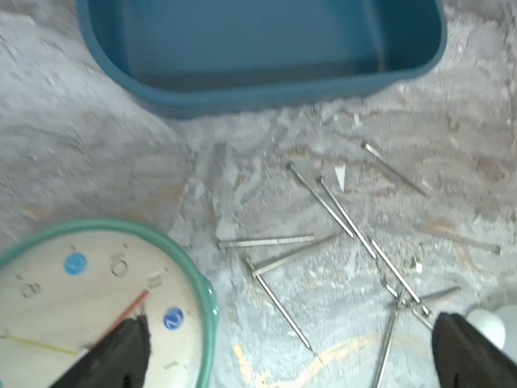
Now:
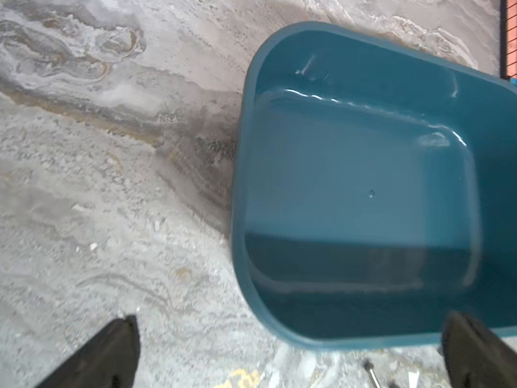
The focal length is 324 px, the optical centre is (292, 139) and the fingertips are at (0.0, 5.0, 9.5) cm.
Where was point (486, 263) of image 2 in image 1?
[394, 63]
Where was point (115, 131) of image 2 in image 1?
out of view
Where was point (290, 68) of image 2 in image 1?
out of view
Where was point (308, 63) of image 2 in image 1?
out of view
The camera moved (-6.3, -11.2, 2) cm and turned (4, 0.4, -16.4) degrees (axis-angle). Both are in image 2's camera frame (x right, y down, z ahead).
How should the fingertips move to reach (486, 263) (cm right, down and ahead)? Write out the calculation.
Match in image 1: (394, 63)
Lens distortion: small, but non-square pixels can throw off triangulation
Depth ≈ 27.0 cm
Right of the camera ≈ 16.2 cm
Down from the camera ≈ 9.6 cm
Offset = (right, down, depth) - fingertips = (16.2, 9.6, 27.0) - (0.0, 5.0, 9.5) = (16.2, 4.6, 17.5) cm
If I closed now, would that point be between the fingertips? no
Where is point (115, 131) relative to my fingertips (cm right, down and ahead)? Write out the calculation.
Match in image 1: out of view, so can't triangulate
Depth ≈ 19.5 cm
Right of the camera = (x - centre x) · depth / focal length = (115 - 292) · 19.5 / 324 = -10.7 cm
Down from the camera = (y - centre y) · depth / focal length = (131 - 139) · 19.5 / 324 = -0.5 cm
Offset = (right, down, depth) - fingertips = (-10.7, -0.5, 19.5) - (0.0, 5.0, 9.5) = (-10.7, -5.5, 10.0) cm
If I closed now, would that point be between the fingertips? no
